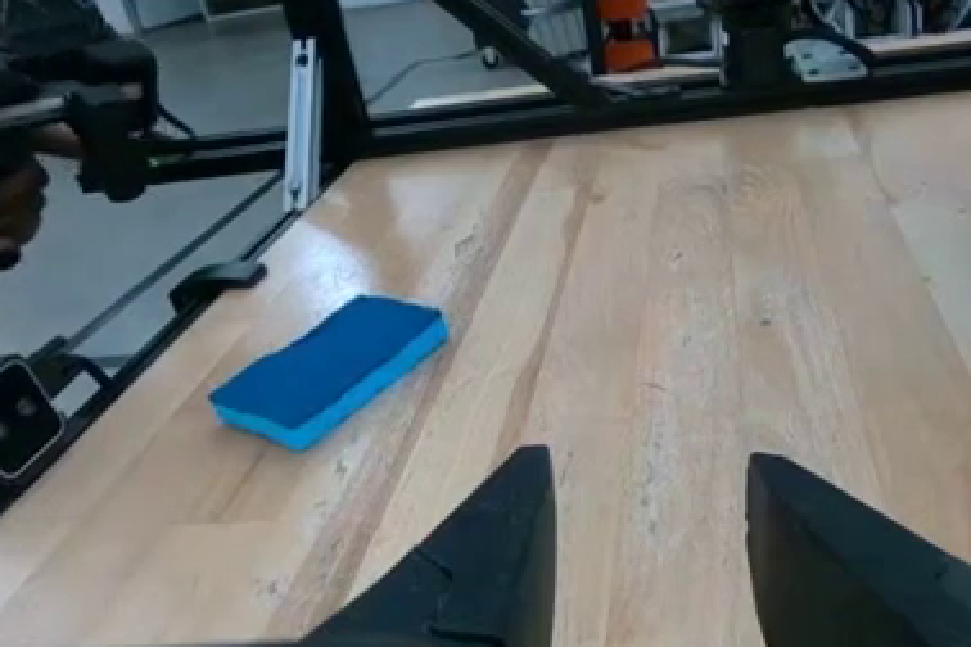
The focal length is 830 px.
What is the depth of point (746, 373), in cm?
37.2
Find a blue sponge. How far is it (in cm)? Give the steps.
Pixel: (304, 388)
Edge pixels: (245, 431), (421, 305)
Apparent size = √((421 - 245)² + (431 - 305)²) = 216 px
Real size ≈ 11.3 cm
Distance from the camera = focal length · real size / apparent size = 830 · 11.3 / 216 = 43.4 cm
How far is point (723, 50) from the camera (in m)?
0.666
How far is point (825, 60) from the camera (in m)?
0.688
